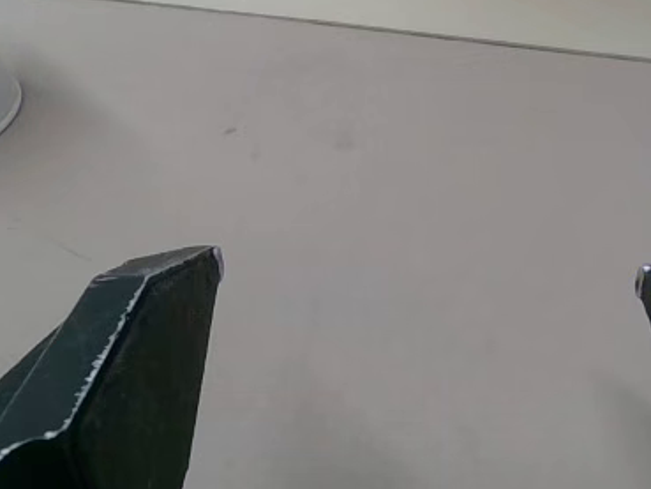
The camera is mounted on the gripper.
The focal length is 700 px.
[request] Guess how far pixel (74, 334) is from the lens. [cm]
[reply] 6.9 cm.
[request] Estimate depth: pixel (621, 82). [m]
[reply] 0.238 m.
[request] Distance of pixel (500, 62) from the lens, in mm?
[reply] 253 mm.
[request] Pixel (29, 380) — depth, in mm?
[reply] 64 mm.
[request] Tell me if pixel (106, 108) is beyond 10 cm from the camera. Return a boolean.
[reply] True
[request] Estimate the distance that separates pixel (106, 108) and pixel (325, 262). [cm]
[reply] 11.4 cm.
